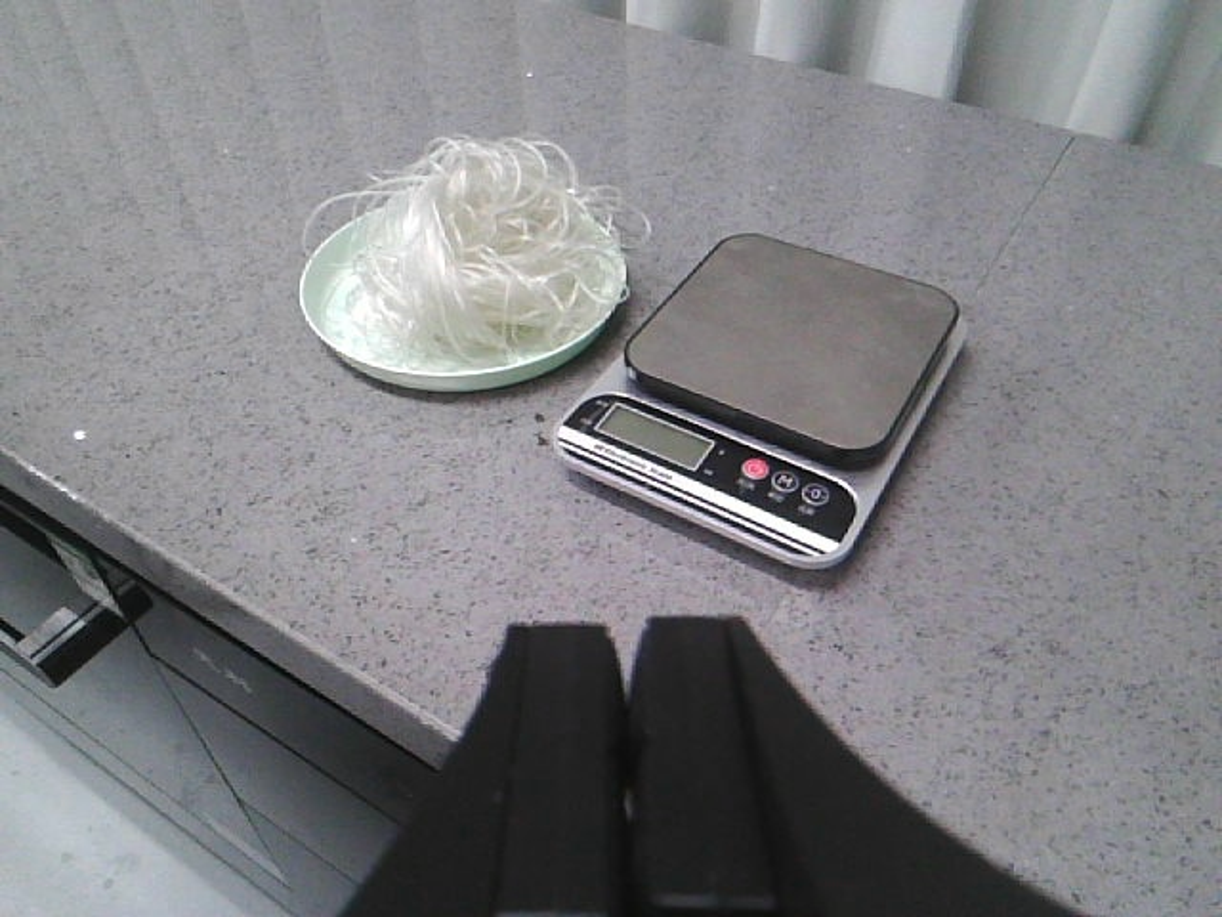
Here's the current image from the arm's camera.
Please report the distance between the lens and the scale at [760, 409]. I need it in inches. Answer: 17.1 inches
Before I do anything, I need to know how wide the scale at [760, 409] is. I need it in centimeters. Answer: 14.0 centimeters
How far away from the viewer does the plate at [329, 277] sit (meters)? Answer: 0.549 meters
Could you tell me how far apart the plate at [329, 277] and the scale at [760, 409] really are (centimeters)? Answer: 27.1 centimeters
